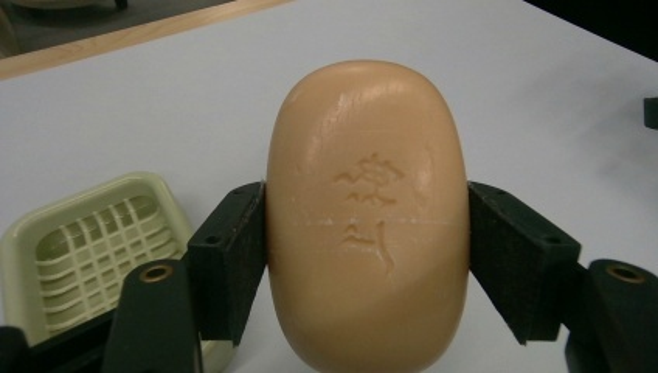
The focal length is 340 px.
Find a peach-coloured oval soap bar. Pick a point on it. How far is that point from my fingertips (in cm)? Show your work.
Where the fingertips would meet: pixel (357, 209), depth: about 11.4 cm
Peach-coloured oval soap bar: pixel (368, 191), depth: about 8.2 cm
Forward = object depth - fingertip depth = 8.2 - 11.4 = -3.2 cm
Right of the fingertips: about 0.0 cm
Down from the fingertips: about -0.6 cm
Distance = sqrt(forward^2 + right^2 + down^2) = sqrt((-3.2)^2 + 0.0^2 + (-0.6)^2) = 3.3 cm
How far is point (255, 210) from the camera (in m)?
0.085
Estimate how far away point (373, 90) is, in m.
0.085
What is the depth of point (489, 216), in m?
0.084
